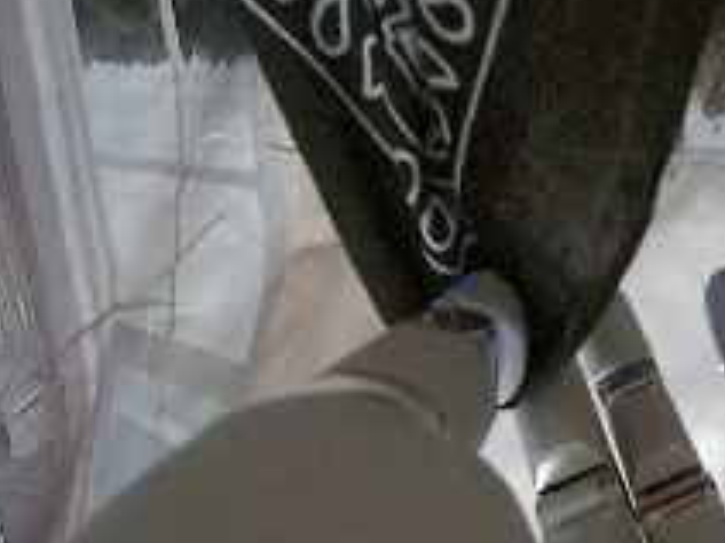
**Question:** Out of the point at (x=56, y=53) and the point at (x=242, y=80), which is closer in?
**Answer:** The point at (x=242, y=80).

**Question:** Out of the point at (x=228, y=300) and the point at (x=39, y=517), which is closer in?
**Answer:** The point at (x=228, y=300).

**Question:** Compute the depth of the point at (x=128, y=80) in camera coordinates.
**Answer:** 64.7 cm.

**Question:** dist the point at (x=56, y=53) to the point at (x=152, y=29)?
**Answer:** 9.0 cm.

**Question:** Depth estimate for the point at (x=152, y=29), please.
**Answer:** 62.5 cm.

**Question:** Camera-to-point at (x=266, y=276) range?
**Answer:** 56.8 cm.

